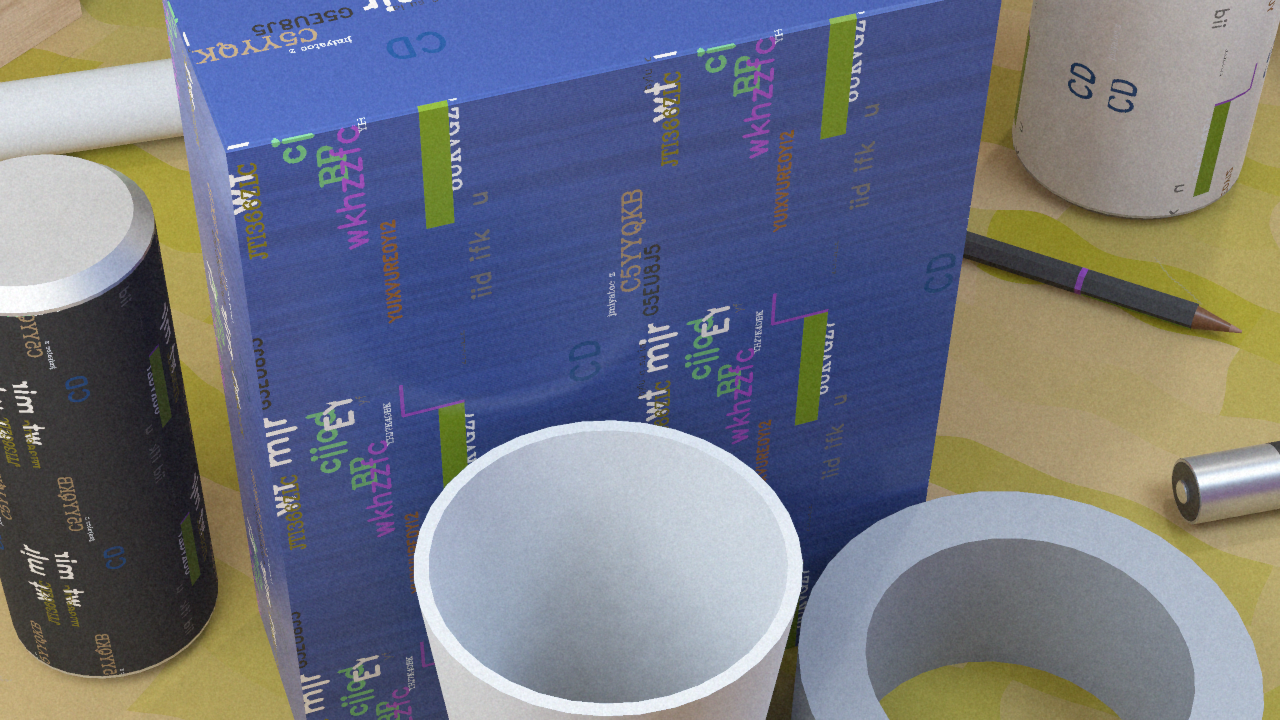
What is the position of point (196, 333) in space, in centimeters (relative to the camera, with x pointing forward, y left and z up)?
(67.3, 13.1, 0.8)

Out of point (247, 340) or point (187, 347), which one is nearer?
point (247, 340)

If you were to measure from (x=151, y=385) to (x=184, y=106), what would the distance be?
3.16 inches

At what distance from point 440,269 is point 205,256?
0.240 ft

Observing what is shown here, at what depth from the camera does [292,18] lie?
17.67 inches

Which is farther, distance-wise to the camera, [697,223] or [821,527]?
[821,527]

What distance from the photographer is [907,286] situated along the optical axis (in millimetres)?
512

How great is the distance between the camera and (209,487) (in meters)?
0.629

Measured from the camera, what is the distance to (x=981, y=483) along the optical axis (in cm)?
63.4

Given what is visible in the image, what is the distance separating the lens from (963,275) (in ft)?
2.285

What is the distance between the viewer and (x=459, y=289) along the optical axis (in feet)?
1.521

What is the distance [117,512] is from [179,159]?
220mm

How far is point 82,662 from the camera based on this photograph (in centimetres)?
57.2

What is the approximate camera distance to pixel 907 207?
19.48 inches

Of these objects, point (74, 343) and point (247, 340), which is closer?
point (247, 340)

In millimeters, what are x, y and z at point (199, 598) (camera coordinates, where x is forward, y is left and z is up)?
(580, 112, -61)
